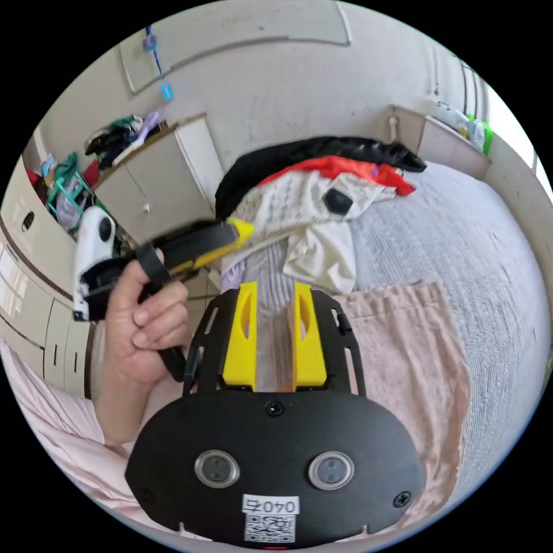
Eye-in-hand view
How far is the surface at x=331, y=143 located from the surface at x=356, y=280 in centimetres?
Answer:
My estimate is 33.7 centimeters.
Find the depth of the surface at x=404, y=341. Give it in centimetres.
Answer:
Roughly 14.7 centimeters from the viewpoint.
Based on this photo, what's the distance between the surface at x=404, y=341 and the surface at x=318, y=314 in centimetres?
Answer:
Best guess: 15.1 centimeters.
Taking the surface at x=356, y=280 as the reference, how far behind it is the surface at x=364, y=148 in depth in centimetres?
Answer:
The gap is 7.5 centimeters.
